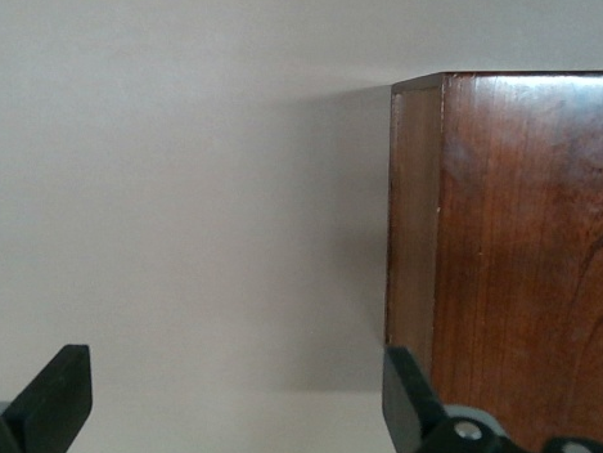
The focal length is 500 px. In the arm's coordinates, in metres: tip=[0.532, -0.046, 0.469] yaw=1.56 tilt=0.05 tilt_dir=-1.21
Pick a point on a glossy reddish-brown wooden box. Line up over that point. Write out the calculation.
Glossy reddish-brown wooden box: at (530, 288)
Spot straight below the gripper: (279, 193)
Error right in the picture ≈ 0.221 m
Error up in the picture ≈ -0.059 m
Picture right, in the arm's axes = (cos(yaw), sin(yaw)) = (cos(1.56), sin(1.56)) = (0.011, 1.000)
Picture up, in the arm's axes = (-sin(yaw), cos(yaw)) = (-1.000, 0.011)
Move = error right × picture right + error up × picture up = 0.221 × (0.011, 1.000) + (-0.059) × (-1.000, 0.011) = (0.061, 0.220) m
Target = tip + move = (0.532, -0.046) + (0.061, 0.220) = (0.593, 0.174) m
Length of the move = √(0.061² + 0.220²) = 0.228 m
Lined up before the move (within 0.02 m)? 0.228 ≥ 0.02, so no
